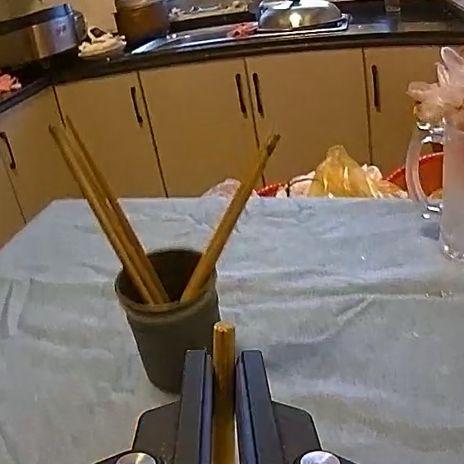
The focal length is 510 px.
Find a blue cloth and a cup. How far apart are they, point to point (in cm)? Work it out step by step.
Blue cloth: pixel (430, 369), depth ≈ 37.6 cm
Cup: pixel (175, 328), depth ≈ 36.5 cm
Gap across the image ≈ 21.0 cm
Depth gap = 37.6 - 36.5 = 1.1 cm
Distance = √(gap across the image² + depth gap²) = √(21.0² + 1.1²) = 21.0 cm
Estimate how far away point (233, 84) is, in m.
1.50
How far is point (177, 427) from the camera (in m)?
0.09
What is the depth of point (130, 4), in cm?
176.2
